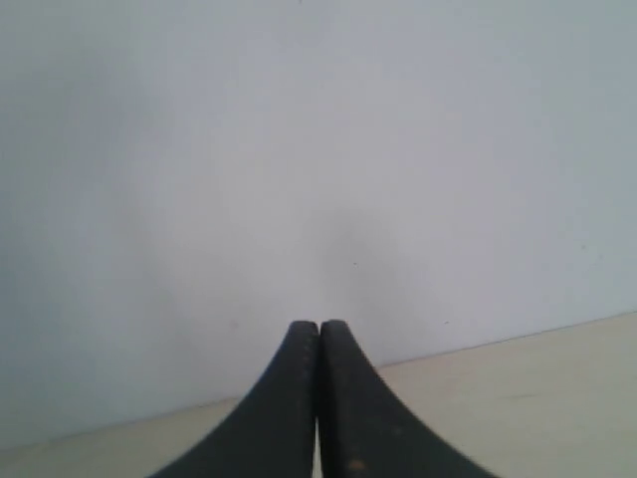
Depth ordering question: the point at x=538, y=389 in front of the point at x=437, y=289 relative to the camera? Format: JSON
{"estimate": true}
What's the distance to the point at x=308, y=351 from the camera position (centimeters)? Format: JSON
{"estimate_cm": 9.9}
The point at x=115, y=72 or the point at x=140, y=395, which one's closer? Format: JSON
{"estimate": "point at x=115, y=72"}
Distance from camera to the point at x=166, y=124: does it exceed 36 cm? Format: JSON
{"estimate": true}
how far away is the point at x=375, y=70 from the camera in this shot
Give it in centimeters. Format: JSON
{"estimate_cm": 64.0}
